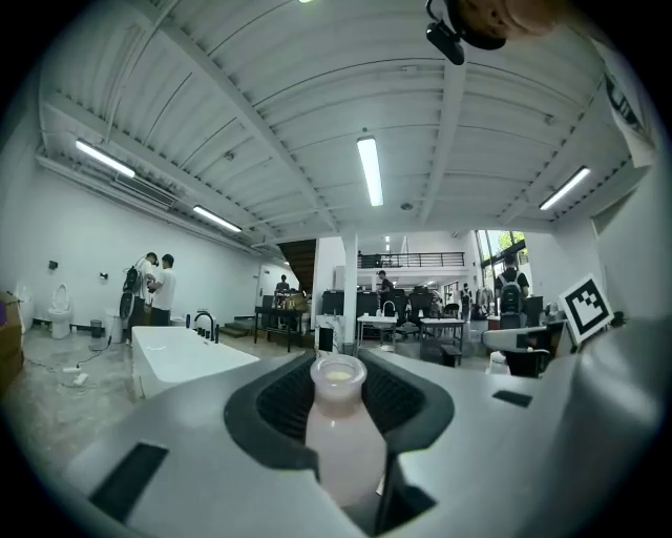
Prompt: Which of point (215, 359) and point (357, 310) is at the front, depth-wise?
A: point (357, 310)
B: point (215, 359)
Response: B

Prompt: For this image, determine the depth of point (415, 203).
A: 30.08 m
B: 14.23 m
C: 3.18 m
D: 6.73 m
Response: C

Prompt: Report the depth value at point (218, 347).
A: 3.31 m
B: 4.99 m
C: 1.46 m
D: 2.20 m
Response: C

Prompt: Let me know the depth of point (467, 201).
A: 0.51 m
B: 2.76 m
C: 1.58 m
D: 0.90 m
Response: B

